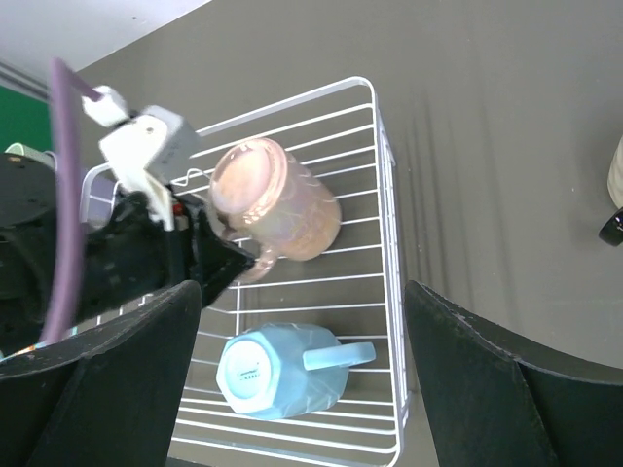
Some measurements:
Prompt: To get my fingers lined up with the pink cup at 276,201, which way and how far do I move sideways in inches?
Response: Left by 0.9 inches.

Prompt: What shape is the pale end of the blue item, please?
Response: Round

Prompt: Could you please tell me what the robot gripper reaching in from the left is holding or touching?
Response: A peach-pink mug

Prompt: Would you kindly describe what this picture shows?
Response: A black and white robot gripper reaches in from the left to a peach-pink mug in a white wire rack, with a blue mug also in the rack and the camera's own dark gripper fingers at the bottom edge.

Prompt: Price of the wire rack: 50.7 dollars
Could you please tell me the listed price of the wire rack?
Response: 50.7 dollars

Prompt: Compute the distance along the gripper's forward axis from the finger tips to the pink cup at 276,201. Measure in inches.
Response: Approximately 5.1 inches.

